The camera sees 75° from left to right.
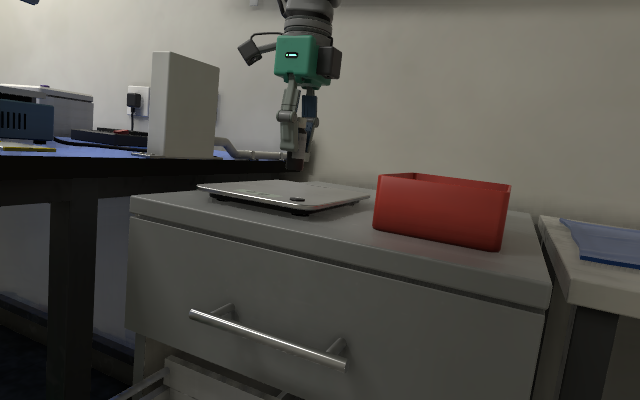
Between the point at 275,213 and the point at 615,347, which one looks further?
the point at 615,347

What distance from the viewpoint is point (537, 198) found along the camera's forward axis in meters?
0.791

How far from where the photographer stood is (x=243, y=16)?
103.7 cm

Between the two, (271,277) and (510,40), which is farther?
(510,40)

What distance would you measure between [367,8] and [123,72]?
754 millimetres

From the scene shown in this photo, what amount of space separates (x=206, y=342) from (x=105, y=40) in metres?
1.132

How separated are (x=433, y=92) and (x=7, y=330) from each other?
170.1cm

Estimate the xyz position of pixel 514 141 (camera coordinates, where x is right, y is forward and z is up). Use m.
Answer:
(0.373, 0.800, 0.112)

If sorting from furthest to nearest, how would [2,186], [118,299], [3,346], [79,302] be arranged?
[3,346] → [118,299] → [79,302] → [2,186]

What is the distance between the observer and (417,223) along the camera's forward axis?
0.425 meters

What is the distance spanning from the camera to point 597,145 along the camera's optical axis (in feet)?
2.443

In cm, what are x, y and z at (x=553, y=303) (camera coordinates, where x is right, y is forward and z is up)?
(44.4, 79.3, -19.7)

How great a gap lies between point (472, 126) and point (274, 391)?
2.270 ft

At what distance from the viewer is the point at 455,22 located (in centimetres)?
83.0

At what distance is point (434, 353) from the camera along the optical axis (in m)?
0.357

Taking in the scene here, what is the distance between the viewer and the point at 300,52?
1.701 ft

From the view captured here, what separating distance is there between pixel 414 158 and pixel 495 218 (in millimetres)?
503

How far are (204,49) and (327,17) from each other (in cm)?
66.0

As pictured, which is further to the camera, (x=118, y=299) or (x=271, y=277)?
(x=118, y=299)

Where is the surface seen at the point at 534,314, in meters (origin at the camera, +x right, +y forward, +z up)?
(0.166, 0.322, -0.088)

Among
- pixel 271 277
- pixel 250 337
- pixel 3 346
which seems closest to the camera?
pixel 250 337

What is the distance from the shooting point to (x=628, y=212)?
2.403 ft

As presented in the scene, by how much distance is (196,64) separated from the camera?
0.627m
